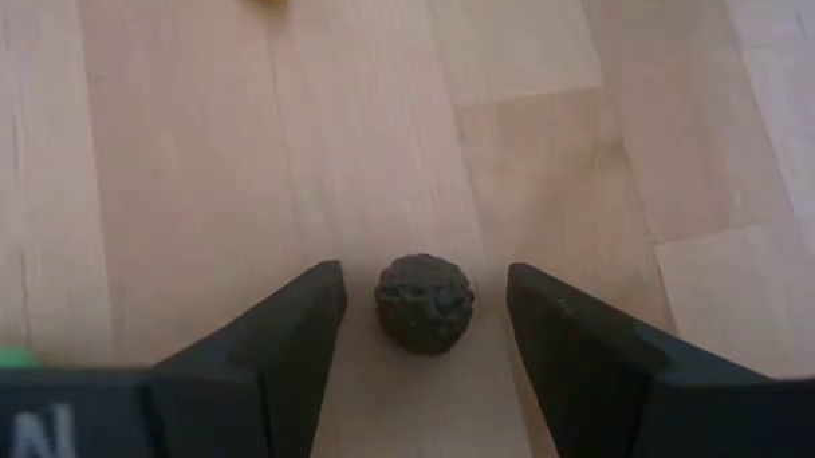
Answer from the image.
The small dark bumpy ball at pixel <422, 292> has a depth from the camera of 10.1 centimeters.
